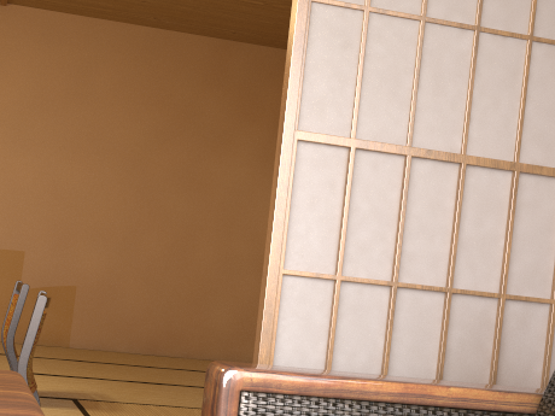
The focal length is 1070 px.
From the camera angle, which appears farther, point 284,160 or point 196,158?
point 196,158

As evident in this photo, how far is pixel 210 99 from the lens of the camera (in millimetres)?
8380

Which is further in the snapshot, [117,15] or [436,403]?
[117,15]

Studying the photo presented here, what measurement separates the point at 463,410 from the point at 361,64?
0.81 m

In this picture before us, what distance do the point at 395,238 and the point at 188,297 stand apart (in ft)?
19.4

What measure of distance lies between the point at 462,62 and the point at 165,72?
5191mm

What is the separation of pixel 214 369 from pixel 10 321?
3.34 metres

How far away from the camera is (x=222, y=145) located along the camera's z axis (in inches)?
331

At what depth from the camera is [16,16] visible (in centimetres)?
796

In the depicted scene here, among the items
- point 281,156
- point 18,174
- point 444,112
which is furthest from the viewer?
point 18,174

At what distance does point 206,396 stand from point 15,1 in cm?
650

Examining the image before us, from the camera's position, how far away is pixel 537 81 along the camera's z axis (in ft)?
11.6

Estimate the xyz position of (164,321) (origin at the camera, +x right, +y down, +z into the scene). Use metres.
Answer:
(-0.87, 0.88, 8.21)

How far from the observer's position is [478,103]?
3476 millimetres

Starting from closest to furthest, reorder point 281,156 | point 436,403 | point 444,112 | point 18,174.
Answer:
1. point 436,403
2. point 281,156
3. point 444,112
4. point 18,174

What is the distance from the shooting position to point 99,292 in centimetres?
806

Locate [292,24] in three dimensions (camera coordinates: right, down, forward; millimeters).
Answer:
(31, -391, 2332)

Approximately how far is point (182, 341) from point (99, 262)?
90 cm

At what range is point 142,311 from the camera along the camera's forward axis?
26.8ft

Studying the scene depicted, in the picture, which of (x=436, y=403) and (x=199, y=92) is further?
(x=199, y=92)

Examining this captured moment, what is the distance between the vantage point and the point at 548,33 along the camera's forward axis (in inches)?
150

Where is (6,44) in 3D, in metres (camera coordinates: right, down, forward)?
(-2.01, -1.21, 7.93)

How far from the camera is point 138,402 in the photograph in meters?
5.27
